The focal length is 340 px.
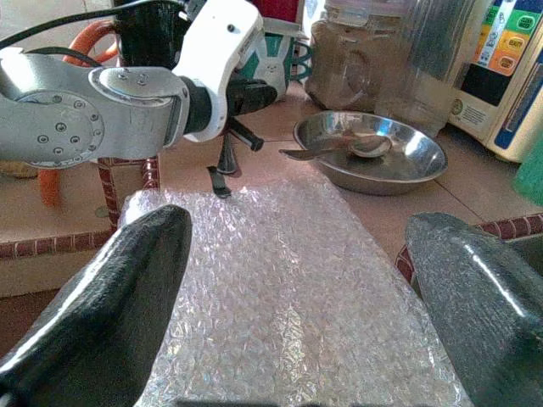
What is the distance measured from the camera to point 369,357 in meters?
0.177

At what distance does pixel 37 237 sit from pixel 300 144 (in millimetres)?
327

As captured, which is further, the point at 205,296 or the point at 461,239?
the point at 205,296

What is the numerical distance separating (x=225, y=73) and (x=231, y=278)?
0.510 feet

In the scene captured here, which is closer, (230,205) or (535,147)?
(230,205)

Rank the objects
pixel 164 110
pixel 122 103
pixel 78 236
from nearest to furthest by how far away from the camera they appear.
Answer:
pixel 122 103 < pixel 164 110 < pixel 78 236

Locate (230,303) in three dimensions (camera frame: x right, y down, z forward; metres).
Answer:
(-0.025, 0.062, 0.201)

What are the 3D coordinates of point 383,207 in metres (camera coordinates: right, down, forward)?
(0.106, 0.008, 0.323)

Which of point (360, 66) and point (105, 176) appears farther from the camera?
point (360, 66)

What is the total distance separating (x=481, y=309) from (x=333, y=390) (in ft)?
0.391

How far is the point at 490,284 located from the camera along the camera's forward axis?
65 millimetres

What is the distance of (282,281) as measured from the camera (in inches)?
8.46

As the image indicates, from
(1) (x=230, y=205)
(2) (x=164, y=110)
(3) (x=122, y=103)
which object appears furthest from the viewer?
(1) (x=230, y=205)

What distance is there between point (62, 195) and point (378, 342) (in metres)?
0.450

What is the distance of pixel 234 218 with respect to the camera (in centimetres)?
26.5

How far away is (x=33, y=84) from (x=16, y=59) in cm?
1.8

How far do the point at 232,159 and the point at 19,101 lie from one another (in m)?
0.191

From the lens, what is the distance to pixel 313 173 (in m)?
0.333

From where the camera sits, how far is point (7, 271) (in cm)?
39.1

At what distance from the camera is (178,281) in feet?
0.300

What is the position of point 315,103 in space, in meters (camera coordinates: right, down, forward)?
(0.067, -0.149, 0.530)

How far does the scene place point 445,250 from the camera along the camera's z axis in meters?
0.080

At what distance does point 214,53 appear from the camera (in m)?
0.260
